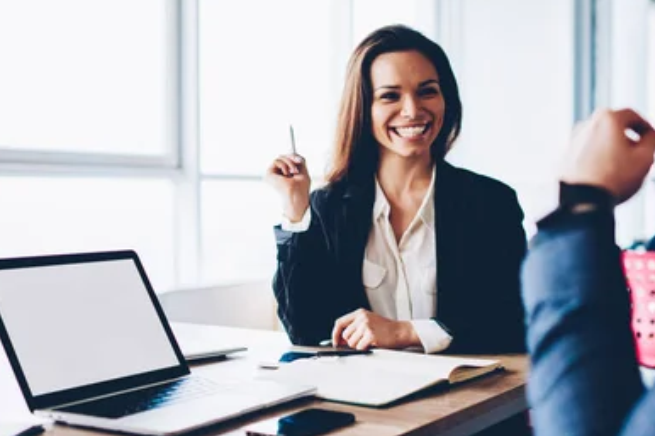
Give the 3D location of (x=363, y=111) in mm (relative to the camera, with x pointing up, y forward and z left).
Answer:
(253, 2174, -87)

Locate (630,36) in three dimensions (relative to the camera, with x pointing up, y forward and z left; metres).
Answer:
(1.52, 7.58, -2.53)

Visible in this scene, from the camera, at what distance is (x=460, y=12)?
21.9ft

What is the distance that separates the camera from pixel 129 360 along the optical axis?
127cm

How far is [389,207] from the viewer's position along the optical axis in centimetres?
208

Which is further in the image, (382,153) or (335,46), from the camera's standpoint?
(335,46)

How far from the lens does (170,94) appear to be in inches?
170

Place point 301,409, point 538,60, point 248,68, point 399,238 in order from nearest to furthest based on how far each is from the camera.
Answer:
point 301,409 → point 399,238 → point 248,68 → point 538,60

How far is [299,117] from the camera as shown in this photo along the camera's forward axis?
17.3ft

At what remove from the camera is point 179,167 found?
4352 mm

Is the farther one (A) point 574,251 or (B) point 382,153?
(B) point 382,153

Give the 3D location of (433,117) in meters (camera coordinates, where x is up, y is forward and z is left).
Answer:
(0.23, 2.14, -0.25)

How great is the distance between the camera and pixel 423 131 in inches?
83.0

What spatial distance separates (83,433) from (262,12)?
13.5ft

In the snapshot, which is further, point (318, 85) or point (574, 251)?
point (318, 85)

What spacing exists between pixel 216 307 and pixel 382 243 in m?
2.14

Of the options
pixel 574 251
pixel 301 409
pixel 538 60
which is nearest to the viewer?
pixel 574 251

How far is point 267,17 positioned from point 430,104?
9.92 feet

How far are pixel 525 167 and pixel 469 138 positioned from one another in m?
0.48

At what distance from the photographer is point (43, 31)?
3764mm

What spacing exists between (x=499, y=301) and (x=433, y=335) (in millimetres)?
253

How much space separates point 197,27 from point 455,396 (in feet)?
11.1

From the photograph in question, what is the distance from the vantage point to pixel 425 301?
78.1 inches
